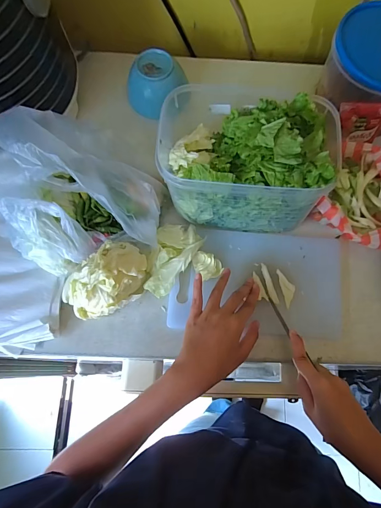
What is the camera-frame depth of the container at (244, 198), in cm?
41.0
